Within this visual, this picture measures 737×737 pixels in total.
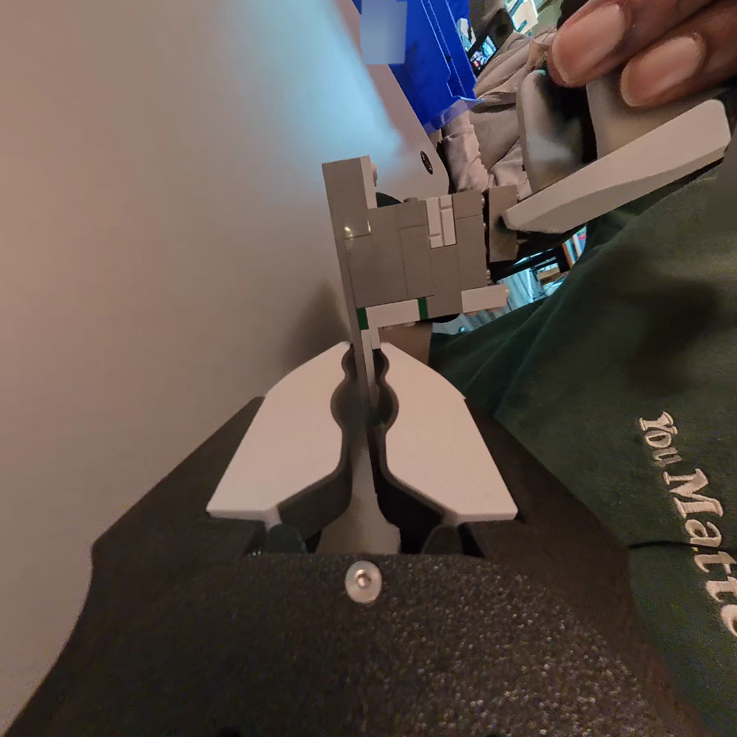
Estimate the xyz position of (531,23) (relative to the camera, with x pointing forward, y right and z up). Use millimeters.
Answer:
(3004, 1579, 3354)

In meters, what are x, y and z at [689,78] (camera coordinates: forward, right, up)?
(0.082, 0.085, 0.077)

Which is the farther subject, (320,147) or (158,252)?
(320,147)

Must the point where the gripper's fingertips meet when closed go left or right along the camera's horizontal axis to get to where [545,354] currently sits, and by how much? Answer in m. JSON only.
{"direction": "right", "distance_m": 0.123}

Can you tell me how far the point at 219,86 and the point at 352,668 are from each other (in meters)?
0.288

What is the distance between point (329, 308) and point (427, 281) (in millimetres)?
129

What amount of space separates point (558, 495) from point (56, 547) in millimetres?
150

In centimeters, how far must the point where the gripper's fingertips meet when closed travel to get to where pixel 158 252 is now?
10.8

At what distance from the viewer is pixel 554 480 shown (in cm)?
7.1

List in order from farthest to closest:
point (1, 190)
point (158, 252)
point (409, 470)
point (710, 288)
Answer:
point (710, 288) → point (158, 252) → point (1, 190) → point (409, 470)

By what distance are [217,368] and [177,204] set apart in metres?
0.088

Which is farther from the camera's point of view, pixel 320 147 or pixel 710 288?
pixel 320 147

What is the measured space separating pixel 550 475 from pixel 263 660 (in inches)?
2.58

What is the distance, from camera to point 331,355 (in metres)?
0.115

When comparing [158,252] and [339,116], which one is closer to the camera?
[158,252]

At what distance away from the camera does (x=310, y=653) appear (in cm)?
4.2

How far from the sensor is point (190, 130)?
17.6 cm

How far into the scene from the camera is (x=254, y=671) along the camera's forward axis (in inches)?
1.58

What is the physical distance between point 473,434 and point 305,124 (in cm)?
29.8

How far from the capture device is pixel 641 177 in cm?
8.7

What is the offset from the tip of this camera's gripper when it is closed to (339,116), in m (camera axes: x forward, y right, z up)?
(0.161, -0.027, 0.239)

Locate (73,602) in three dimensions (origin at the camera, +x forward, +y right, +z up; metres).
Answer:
(0.101, -0.096, -0.076)

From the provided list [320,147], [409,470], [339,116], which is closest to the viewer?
[409,470]

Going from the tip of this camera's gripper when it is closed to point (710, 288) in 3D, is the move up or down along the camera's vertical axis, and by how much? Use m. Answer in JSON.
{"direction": "up", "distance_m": 0.035}

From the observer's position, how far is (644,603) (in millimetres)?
134

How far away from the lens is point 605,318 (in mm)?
199

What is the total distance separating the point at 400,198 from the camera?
1.205 ft
